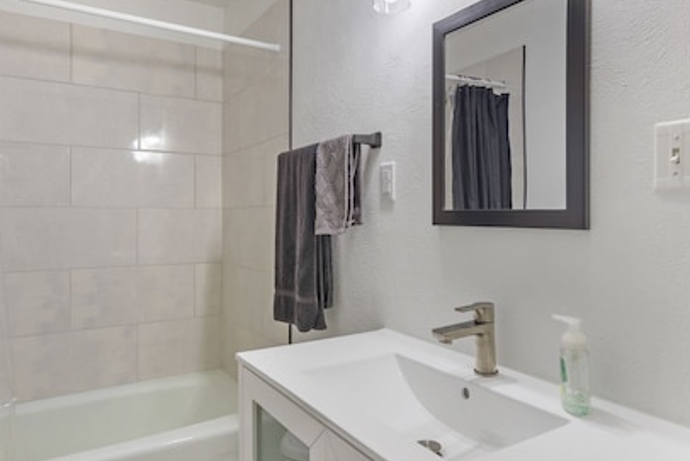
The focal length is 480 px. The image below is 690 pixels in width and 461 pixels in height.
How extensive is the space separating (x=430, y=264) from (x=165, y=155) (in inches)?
68.8

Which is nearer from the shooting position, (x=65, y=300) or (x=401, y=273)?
(x=401, y=273)

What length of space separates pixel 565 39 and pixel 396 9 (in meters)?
0.52

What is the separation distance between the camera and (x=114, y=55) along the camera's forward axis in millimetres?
2349

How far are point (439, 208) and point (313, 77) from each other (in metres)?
0.85

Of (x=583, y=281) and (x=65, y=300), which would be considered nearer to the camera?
(x=583, y=281)

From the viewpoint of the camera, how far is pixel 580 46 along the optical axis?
898 millimetres

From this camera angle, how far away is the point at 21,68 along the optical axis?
2145mm

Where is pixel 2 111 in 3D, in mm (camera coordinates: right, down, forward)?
(-1525, -532, 2113)

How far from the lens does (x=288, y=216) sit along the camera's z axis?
170cm

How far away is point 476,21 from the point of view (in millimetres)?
1114

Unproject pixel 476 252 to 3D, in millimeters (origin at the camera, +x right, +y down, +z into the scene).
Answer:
(312, 51, 1140)

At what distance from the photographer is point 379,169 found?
4.75 ft

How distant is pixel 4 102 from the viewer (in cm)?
211

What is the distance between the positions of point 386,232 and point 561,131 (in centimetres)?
61

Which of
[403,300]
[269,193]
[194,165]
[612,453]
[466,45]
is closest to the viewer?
[612,453]

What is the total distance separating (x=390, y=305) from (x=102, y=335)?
1634mm

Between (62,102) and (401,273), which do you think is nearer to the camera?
(401,273)

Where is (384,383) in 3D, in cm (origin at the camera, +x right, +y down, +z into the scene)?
(10, 37, 119)

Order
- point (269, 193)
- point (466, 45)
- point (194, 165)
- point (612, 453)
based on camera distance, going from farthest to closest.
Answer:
point (194, 165)
point (269, 193)
point (466, 45)
point (612, 453)

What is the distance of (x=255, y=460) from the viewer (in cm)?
119

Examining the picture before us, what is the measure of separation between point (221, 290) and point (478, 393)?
1899 millimetres

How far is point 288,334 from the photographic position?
1974 mm
